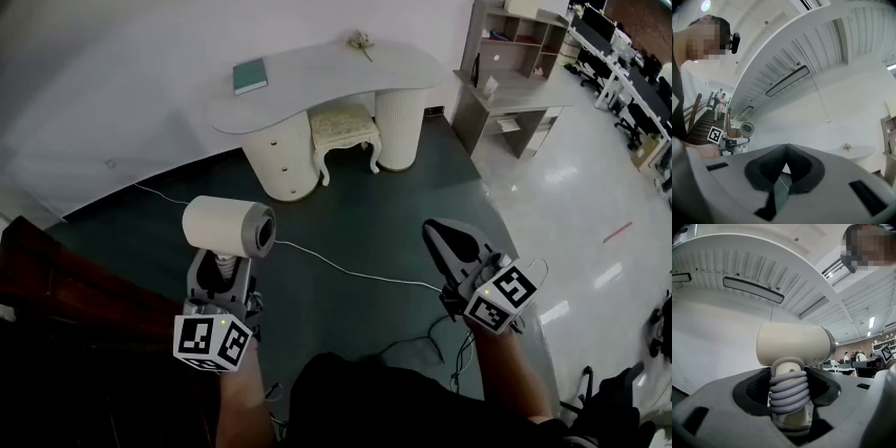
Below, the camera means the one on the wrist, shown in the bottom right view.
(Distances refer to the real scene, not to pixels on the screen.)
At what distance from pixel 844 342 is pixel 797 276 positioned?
261.24 inches

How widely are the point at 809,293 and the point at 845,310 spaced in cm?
124.0

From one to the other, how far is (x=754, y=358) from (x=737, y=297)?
1.599m

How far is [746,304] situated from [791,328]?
185.0cm

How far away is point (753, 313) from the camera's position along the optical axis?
1.508 m

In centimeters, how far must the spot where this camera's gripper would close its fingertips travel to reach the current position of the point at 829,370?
467.7

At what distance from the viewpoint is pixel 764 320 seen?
1.595 m

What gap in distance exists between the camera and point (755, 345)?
1332mm

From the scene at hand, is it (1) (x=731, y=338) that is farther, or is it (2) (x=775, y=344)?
(1) (x=731, y=338)

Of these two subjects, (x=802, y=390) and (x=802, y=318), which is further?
(x=802, y=318)

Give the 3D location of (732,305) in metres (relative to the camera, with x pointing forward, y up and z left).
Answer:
(1.282, 0.721, 1.248)

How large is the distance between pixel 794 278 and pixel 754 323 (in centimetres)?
131.6

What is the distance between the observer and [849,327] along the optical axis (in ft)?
8.887

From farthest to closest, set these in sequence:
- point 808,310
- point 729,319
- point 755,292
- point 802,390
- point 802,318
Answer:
point 802,318, point 808,310, point 729,319, point 755,292, point 802,390

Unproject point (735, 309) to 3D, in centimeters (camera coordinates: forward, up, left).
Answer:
(131.2, 61.6, 113.0)

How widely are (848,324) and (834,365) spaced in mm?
2586

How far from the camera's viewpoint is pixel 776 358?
9.5 cm

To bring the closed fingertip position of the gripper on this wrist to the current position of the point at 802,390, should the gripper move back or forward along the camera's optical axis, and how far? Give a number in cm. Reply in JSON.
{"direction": "back", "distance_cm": 3.7}

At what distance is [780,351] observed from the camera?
9.3cm

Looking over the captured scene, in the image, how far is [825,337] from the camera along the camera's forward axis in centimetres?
9.7

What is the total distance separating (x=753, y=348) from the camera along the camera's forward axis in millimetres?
1296

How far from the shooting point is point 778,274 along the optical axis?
1039mm

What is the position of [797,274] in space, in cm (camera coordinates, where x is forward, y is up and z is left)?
(100.6, 123.5, -24.9)

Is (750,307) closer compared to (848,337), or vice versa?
(750,307)

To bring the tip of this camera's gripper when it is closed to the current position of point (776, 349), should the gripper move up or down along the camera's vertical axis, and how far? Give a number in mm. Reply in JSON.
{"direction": "up", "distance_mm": 33}

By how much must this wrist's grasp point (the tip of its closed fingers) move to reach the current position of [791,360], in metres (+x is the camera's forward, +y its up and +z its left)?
(-0.020, 0.017, 0.003)

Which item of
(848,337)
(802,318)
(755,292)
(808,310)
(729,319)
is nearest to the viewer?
(755,292)
